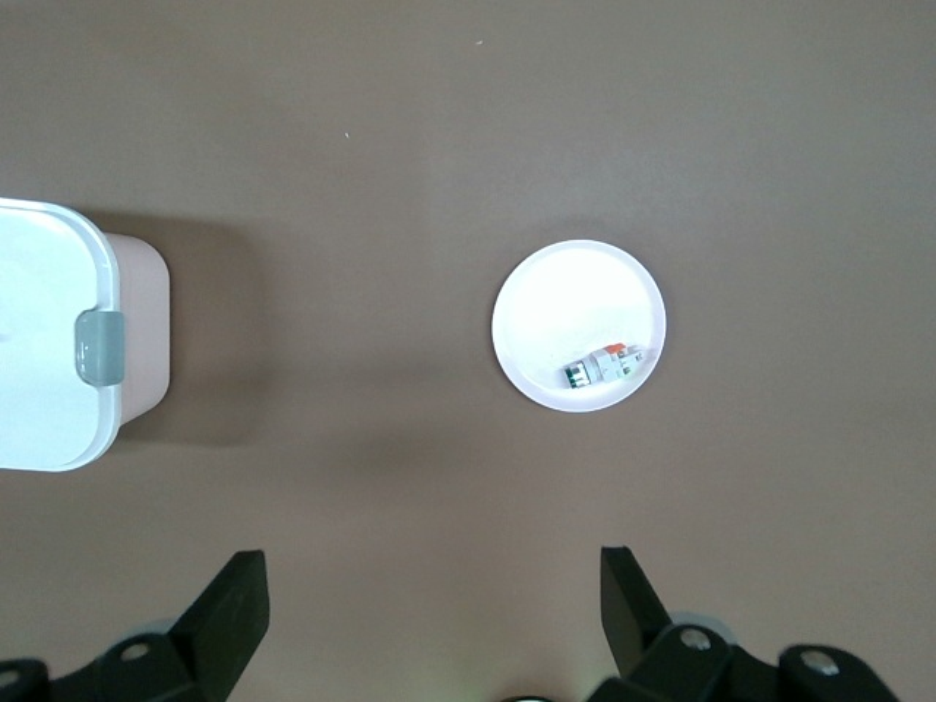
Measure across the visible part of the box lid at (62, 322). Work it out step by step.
Actual size ≈ 23.2 cm
Edges: (62, 208), (62, 470)
Size in pixels = 470 - 208 = 262 px
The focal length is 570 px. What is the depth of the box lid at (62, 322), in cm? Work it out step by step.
Distance = focal length * actual size / size in pixels = 570 * 23.2 / 262 = 50.5 cm
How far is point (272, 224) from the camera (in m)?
0.616
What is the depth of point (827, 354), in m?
0.612
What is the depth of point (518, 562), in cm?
66.3
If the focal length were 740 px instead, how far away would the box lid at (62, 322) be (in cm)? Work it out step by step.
Distance = focal length * actual size / size in pixels = 740 * 23.2 / 262 = 65.5 cm
